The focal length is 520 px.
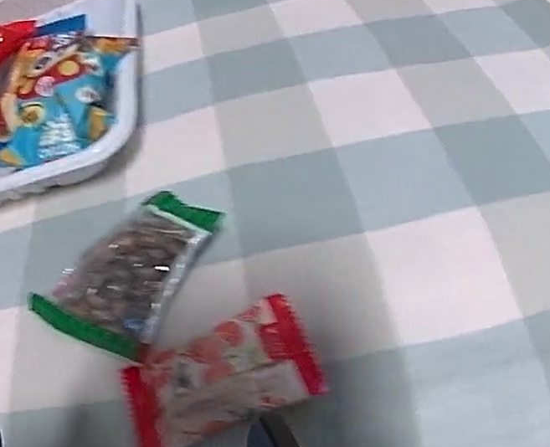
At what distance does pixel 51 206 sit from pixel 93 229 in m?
0.034

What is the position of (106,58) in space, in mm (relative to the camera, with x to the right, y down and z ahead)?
(-88, -94, 265)

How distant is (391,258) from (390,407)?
6.1 centimetres

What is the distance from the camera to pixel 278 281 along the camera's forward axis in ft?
0.673

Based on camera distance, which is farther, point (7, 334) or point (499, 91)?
point (499, 91)

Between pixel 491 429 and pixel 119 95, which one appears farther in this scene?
pixel 119 95

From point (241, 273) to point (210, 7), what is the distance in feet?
0.756

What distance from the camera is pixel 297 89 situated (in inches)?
11.02

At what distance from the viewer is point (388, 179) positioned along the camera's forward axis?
0.756ft

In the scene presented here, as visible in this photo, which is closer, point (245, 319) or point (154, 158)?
point (245, 319)

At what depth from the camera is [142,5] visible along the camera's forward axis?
361 millimetres

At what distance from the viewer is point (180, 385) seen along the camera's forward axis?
0.169m

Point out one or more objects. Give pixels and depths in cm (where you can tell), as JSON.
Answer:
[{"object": "red-and-white candy packet", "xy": [221, 373], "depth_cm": 16.9}, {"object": "clear green-edged packet", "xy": [128, 279]}]

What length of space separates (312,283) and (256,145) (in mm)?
85

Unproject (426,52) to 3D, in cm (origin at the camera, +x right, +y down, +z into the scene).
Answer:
(9.5, -10.2, 28.8)

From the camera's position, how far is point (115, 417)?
176 mm

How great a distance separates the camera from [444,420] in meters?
0.162

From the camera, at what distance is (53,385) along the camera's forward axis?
188mm
